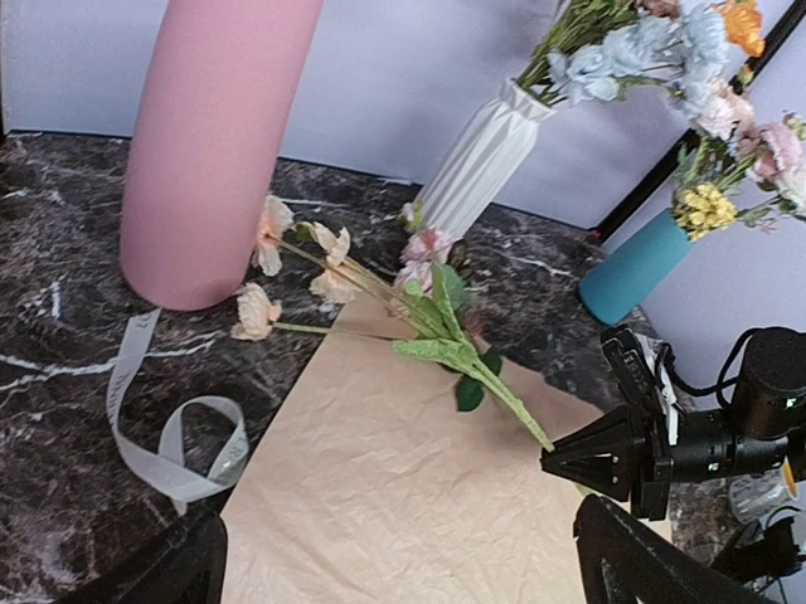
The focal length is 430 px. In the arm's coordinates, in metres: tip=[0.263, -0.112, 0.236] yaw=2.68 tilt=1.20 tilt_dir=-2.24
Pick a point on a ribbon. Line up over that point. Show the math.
Ribbon: at (160, 468)
Spot straight below the gripper: (251, 580)
Gap right in the picture ~ -0.074 m
Gap up in the picture ~ 0.063 m
Picture right, in the arm's axes = (cos(yaw), sin(yaw)) = (cos(2.68), sin(2.68)) = (-0.895, 0.445)
Picture up, in the arm's axes = (-sin(yaw), cos(yaw)) = (-0.445, -0.895)
Move = gap right * picture right + gap up * picture up = -0.074 * (-0.895, 0.445) + 0.063 * (-0.445, -0.895) = (0.038, -0.089) m
New position = tip + move = (0.263, -0.112) + (0.038, -0.089) = (0.301, -0.201) m
Distance to move = sqrt(0.038**2 + (-0.089)**2) = 0.097 m
Already lined up (within 0.02 m)? 0.097 >= 0.02, so no
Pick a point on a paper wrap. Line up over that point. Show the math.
Paper wrap: at (375, 496)
Spot straight below the gripper: (251, 580)
Gap right in the picture ~ 0.094 m
Gap up in the picture ~ 0.081 m
Picture right, in the arm's axes = (cos(yaw), sin(yaw)) = (cos(2.68), sin(2.68)) = (-0.895, 0.445)
Picture up, in the arm's axes = (-sin(yaw), cos(yaw)) = (-0.445, -0.895)
Move = gap right * picture right + gap up * picture up = 0.094 * (-0.895, 0.445) + 0.081 * (-0.445, -0.895) = (-0.120, -0.031) m
New position = tip + move = (0.263, -0.112) + (-0.120, -0.031) = (0.143, -0.143) m
Distance to move = sqrt((-0.120)**2 + (-0.031)**2) = 0.124 m
Already lined up (within 0.02 m)? 0.124 >= 0.02, so no
